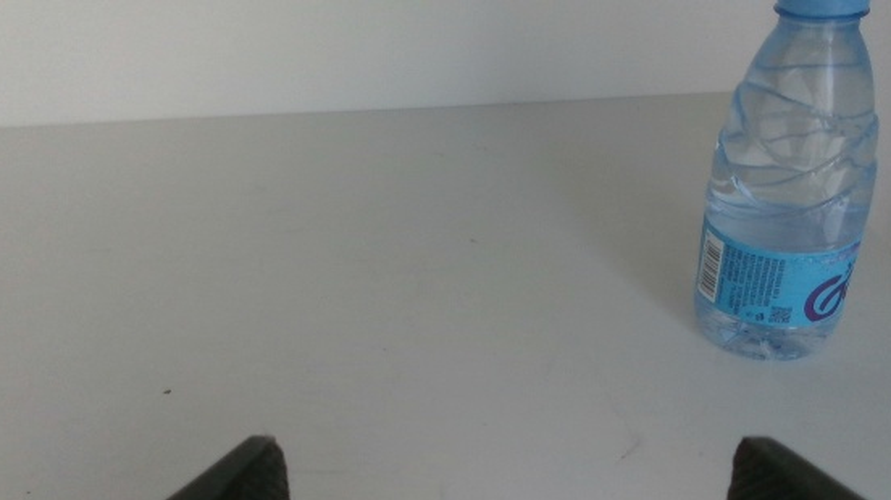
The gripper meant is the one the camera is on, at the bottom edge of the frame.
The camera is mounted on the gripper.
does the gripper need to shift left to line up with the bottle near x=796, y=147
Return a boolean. false
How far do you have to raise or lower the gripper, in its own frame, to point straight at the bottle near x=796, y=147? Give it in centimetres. 2.5 centimetres up
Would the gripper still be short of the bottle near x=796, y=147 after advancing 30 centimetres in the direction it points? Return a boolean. false
